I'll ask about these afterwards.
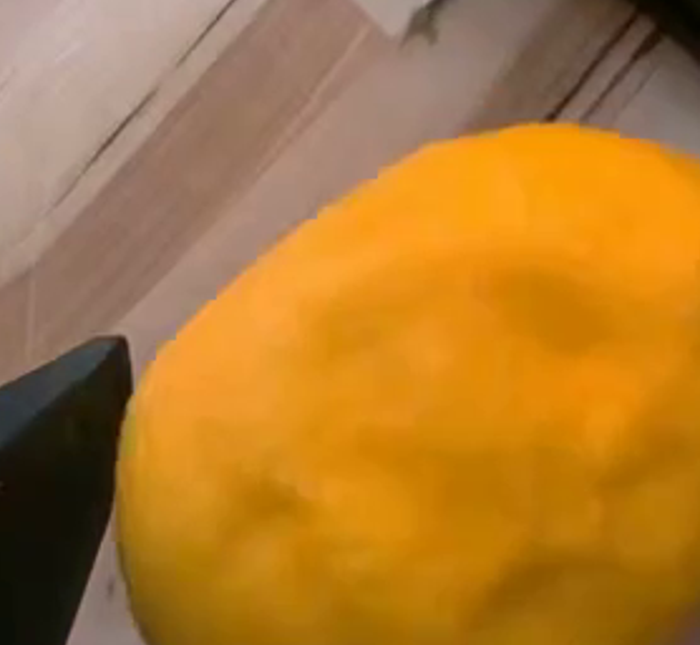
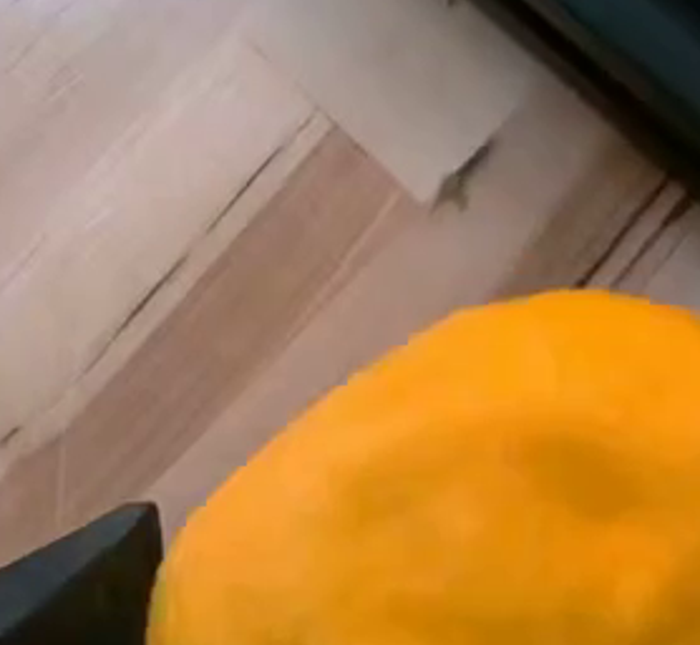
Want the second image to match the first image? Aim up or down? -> Down.
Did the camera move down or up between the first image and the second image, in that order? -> Up.
